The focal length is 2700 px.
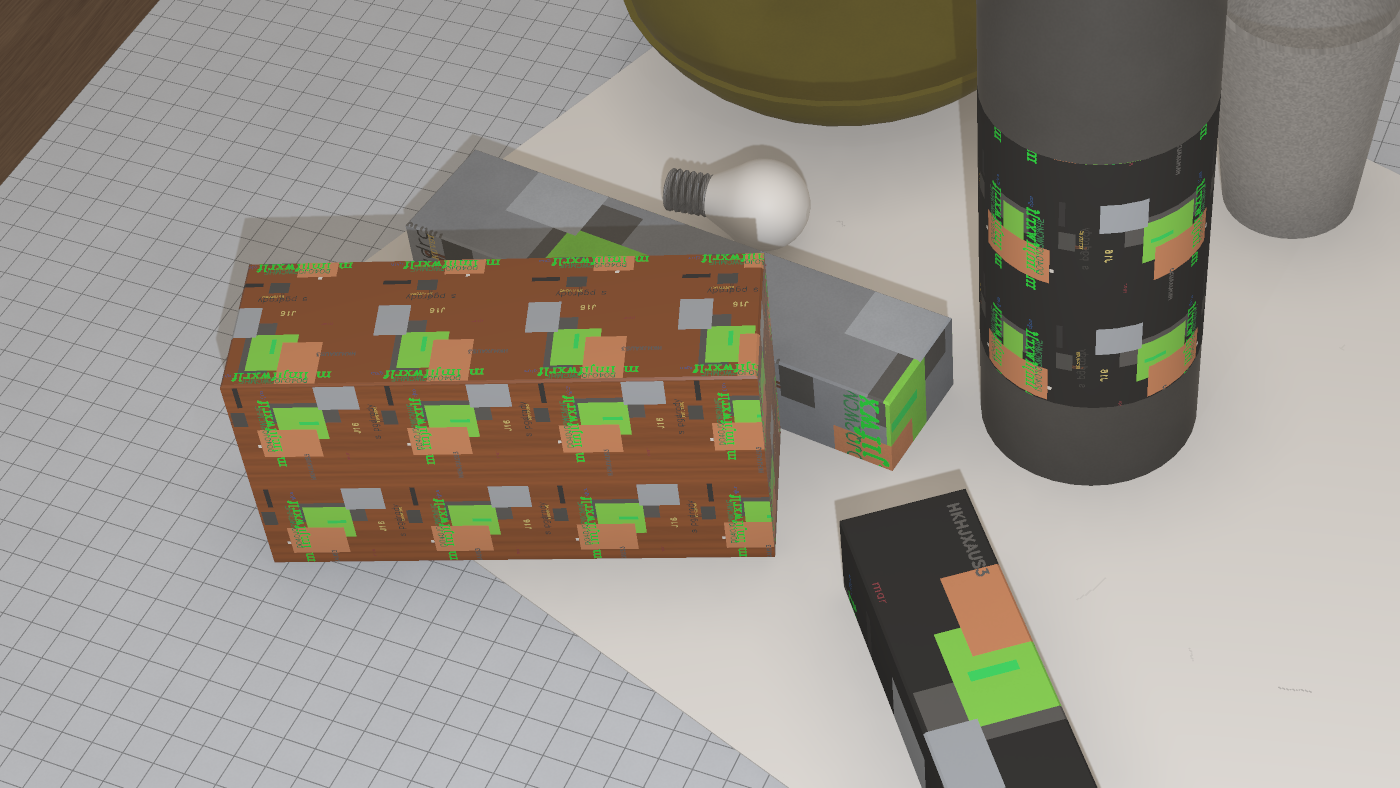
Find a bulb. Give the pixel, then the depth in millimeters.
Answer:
(745, 201), 1001 millimeters

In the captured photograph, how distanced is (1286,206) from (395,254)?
0.337 meters

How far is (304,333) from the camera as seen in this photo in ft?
2.910

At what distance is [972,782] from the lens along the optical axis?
811 mm

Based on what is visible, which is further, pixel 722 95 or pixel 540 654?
pixel 722 95

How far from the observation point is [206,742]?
2.923 ft

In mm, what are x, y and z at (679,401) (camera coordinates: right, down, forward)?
(-7, 2, 867)

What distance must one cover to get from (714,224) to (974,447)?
0.498 ft

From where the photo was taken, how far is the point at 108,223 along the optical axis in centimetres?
106.8

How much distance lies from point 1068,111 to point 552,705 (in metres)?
0.258

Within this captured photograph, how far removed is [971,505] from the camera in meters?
0.885

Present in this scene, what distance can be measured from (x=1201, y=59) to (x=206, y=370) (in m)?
0.400

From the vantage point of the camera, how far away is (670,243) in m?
0.981

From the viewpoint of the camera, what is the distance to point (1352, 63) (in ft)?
3.061

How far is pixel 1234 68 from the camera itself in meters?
0.953

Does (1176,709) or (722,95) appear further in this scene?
(722,95)

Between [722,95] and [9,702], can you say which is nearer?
[9,702]

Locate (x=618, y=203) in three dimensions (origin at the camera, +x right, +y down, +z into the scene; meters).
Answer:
(-0.030, -0.070, 0.998)
